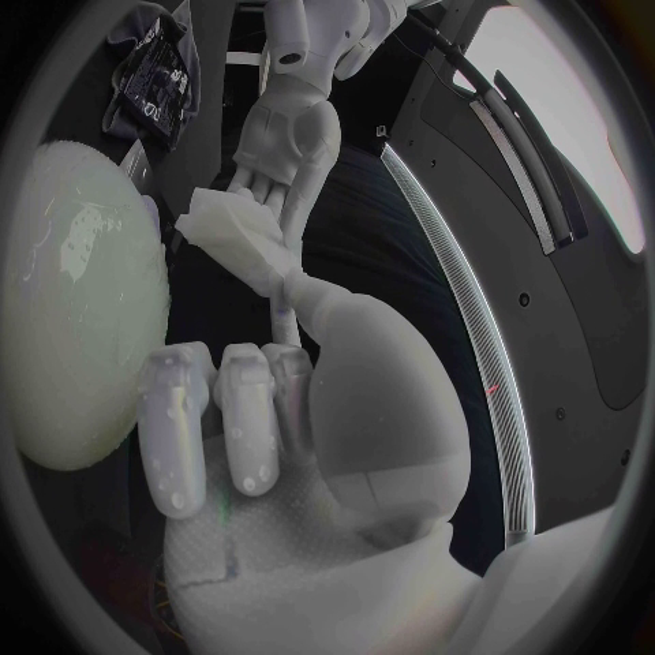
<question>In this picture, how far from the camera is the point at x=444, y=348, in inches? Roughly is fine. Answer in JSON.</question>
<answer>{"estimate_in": 38}</answer>
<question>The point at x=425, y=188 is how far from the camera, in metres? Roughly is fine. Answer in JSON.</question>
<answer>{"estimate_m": 1.51}</answer>
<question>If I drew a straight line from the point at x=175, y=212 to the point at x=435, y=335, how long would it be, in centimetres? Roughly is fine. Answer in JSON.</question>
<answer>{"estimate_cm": 125}</answer>
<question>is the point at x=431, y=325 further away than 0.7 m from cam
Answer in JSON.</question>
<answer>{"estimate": true}</answer>
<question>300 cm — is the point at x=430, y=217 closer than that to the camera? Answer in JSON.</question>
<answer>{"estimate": true}</answer>
